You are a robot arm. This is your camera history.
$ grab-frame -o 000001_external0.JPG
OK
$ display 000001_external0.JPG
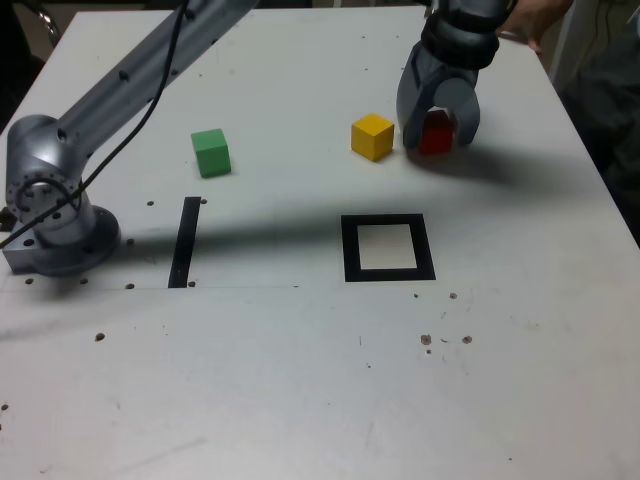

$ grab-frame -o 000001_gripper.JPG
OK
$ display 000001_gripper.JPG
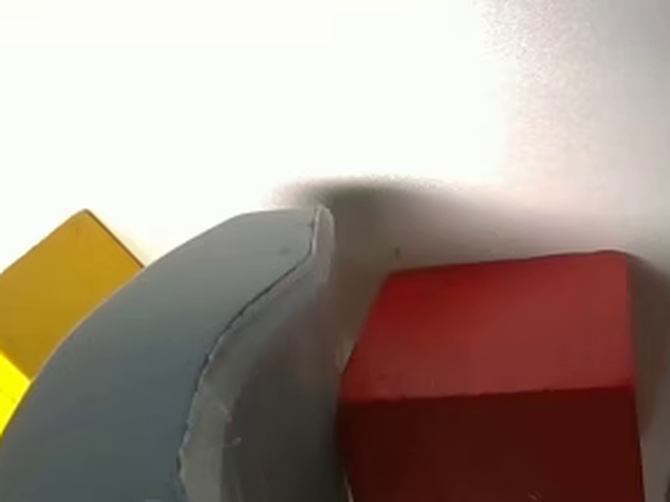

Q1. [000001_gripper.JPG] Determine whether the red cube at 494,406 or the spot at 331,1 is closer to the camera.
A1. For the red cube at 494,406 versus the spot at 331,1, closer to the camera is the red cube at 494,406.

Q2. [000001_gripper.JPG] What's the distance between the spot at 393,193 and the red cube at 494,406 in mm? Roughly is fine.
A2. The distance separating the spot at 393,193 and the red cube at 494,406 is roughly 47 mm.

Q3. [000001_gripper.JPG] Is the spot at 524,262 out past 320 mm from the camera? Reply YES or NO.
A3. NO

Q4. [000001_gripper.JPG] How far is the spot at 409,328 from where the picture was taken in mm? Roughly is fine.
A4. Measured from the camera, the spot at 409,328 is 133 mm away.

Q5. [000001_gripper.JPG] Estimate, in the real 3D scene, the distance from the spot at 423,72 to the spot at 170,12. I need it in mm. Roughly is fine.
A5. The estimated distance from the spot at 170,12 to the spot at 423,72 is 42 mm.

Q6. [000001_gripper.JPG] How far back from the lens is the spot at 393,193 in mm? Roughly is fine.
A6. The spot at 393,193 is at a depth of 149 mm.

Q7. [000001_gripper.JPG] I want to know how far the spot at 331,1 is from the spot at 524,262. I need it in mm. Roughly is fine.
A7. The spot at 524,262 lies at a distance from the spot at 331,1 of about 51 mm.

